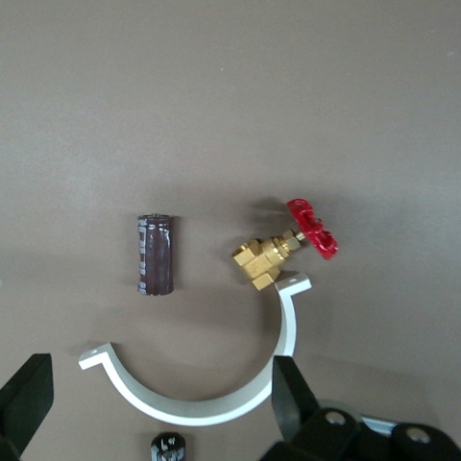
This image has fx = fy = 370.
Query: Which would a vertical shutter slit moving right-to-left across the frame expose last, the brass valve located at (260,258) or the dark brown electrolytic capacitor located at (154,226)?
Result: the dark brown electrolytic capacitor
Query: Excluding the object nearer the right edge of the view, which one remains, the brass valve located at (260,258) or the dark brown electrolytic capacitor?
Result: the dark brown electrolytic capacitor
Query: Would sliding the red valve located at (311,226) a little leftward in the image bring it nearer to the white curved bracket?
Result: yes
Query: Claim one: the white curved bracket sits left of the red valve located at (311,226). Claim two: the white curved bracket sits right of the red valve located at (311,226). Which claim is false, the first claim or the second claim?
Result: the second claim
